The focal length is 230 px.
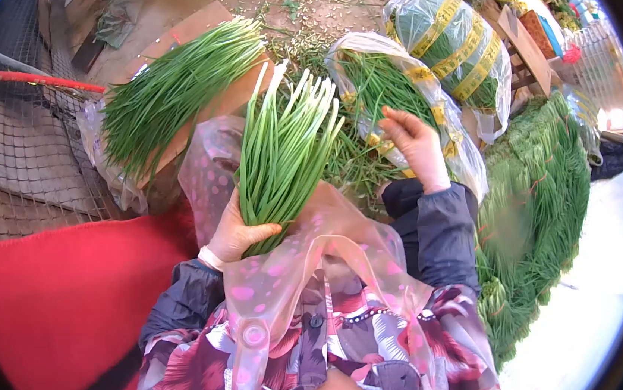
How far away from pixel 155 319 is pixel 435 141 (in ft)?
1.59

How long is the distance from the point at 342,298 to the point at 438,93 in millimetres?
688

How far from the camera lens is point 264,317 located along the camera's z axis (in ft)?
0.55

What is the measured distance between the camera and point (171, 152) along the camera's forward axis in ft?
1.48

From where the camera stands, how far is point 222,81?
0.43 metres

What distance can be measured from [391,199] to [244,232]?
416mm

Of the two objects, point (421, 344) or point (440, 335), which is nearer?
point (421, 344)

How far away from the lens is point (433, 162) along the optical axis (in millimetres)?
282

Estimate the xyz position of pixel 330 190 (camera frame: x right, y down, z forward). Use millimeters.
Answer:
(38, -8, 448)

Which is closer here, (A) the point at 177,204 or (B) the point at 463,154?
(B) the point at 463,154

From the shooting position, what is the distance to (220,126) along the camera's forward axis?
365mm

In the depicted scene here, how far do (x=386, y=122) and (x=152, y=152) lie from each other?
0.51 metres

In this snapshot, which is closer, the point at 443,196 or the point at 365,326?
the point at 365,326

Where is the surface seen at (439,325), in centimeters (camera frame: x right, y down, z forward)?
(13.8, 14.0, 18.8)

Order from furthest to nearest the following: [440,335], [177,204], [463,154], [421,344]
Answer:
[177,204], [463,154], [440,335], [421,344]

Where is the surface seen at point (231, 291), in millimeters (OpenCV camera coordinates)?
(-76, 95, 199)

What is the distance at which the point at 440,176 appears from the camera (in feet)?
0.93

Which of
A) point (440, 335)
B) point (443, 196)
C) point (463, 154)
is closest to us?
point (440, 335)

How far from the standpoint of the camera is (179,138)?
449mm

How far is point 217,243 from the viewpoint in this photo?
29.9cm

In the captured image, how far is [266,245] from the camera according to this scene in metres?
0.34

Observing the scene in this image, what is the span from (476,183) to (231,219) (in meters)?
0.60

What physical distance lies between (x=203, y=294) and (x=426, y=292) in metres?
0.30
